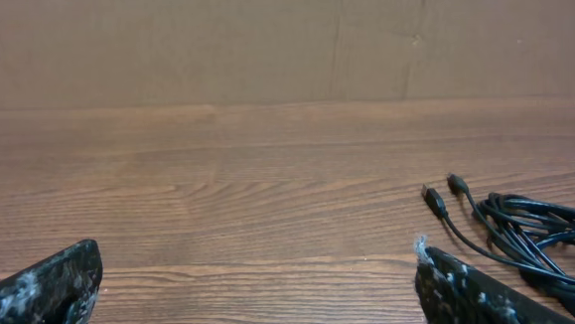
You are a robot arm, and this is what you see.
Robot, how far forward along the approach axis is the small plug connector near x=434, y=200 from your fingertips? Approximately 22.0 centimeters.
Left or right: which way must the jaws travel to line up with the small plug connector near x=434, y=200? Right, judging by the image.
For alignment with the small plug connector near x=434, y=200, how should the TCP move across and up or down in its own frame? Move 18.7 centimeters to the right and 13.7 centimeters down.
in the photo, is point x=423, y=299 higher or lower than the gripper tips In the photo, point x=423, y=299 appears lower than the gripper tips.
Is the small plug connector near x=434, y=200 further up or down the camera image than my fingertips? The small plug connector near x=434, y=200 is further up in the camera image.
